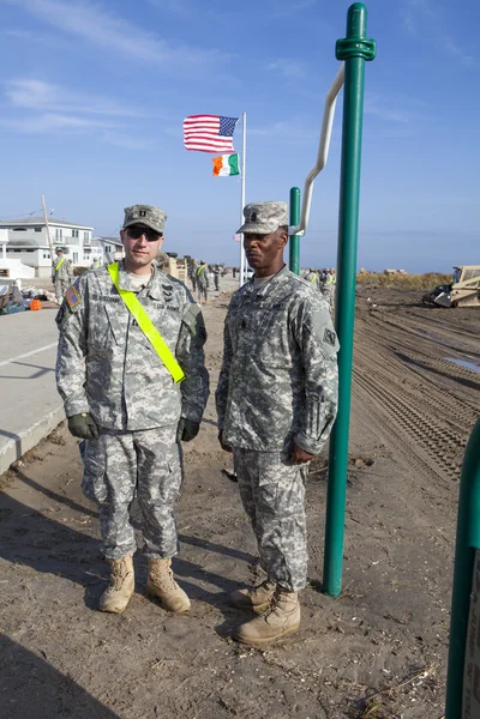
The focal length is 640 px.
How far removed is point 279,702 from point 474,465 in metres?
1.76

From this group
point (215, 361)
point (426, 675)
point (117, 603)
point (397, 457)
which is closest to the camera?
point (426, 675)

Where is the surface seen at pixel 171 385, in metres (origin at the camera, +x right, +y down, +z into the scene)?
(-0.36, 0.14, 3.38)

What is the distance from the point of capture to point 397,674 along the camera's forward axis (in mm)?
2795

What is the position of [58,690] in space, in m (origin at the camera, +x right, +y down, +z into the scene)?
(-0.75, 1.37, 2.66)

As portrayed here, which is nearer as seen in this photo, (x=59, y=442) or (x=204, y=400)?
(x=204, y=400)

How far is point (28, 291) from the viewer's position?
21.6m

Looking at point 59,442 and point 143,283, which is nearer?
point 143,283

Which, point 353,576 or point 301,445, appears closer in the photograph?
point 301,445

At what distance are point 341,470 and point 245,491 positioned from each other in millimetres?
522

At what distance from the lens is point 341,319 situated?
3195 millimetres

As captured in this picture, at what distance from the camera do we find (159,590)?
339 centimetres

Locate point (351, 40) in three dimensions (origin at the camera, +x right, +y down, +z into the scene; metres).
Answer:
(0.51, -1.47, 2.96)

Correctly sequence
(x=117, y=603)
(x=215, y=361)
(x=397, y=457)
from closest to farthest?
(x=117, y=603)
(x=397, y=457)
(x=215, y=361)

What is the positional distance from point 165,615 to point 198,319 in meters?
1.55

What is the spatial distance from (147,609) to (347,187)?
238 cm

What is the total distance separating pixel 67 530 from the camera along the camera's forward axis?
14.8ft

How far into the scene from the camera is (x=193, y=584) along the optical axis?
3664 millimetres

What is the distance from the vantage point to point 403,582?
3.61 m

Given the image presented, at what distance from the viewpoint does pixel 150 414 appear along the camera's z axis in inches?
129

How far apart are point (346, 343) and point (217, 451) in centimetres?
346

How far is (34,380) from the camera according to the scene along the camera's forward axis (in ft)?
27.5

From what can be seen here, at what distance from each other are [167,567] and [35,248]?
81.1m
